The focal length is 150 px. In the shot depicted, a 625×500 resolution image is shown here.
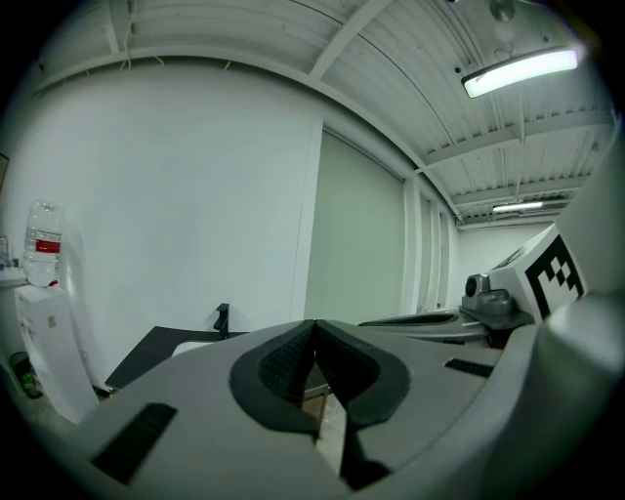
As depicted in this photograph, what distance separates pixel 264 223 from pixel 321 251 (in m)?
0.554

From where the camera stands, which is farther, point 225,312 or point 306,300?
point 306,300

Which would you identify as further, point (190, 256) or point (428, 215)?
point (428, 215)

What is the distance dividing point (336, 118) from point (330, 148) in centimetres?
34.7

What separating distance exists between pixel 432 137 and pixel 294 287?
263.7 cm

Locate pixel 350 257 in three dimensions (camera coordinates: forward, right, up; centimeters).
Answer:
(138.1, 35.2, -6.9)

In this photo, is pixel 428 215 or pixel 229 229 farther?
pixel 428 215

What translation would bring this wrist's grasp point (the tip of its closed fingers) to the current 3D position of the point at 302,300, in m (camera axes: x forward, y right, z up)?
(0.829, -0.080, -0.277)

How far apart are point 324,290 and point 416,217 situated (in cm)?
179.2

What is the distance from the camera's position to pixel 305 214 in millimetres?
972

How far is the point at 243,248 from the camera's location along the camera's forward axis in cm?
77.8

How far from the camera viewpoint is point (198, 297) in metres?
0.648

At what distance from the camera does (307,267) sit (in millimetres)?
968

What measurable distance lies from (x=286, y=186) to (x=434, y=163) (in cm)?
234.8

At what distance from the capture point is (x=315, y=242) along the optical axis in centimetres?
119.9

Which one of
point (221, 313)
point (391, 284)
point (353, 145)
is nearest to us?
point (221, 313)

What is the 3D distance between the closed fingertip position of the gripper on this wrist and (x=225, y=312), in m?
0.747

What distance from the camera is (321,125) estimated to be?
3.550 ft

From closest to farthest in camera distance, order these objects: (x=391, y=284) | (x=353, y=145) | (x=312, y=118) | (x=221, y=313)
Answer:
(x=221, y=313), (x=312, y=118), (x=353, y=145), (x=391, y=284)

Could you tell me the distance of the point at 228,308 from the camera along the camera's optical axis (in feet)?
2.190

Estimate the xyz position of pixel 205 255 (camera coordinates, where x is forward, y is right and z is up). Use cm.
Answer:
(67.9, -56.9, -2.8)

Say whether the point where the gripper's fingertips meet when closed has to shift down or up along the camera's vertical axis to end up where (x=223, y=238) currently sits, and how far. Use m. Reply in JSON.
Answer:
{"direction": "up", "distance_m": 0.115}

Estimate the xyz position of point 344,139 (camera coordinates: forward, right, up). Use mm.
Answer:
(1440, 356, 1278)

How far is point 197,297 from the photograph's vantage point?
25.45 inches

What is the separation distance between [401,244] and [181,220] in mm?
2353

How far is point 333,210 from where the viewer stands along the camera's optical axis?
1311 millimetres

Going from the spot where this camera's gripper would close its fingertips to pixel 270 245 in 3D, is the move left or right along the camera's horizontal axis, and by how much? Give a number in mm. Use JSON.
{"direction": "left", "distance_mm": 264}
